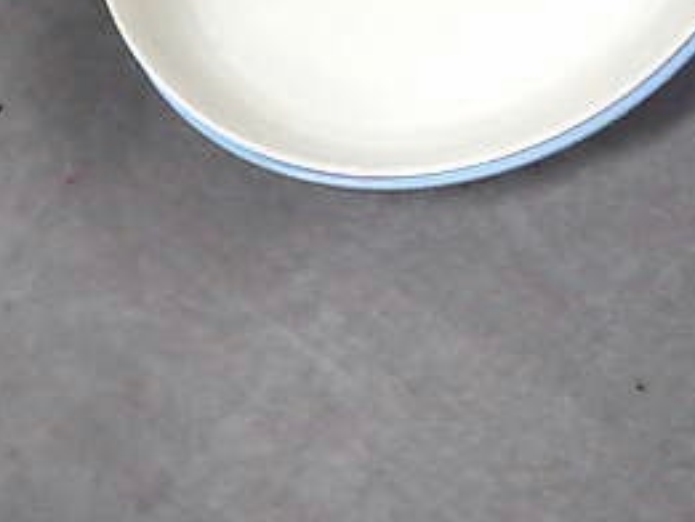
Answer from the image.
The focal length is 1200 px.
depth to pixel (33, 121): 0.40 metres
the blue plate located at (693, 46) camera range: 0.33 metres
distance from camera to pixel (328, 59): 0.38 metres
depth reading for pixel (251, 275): 0.37 metres
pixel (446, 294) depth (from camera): 0.35 metres
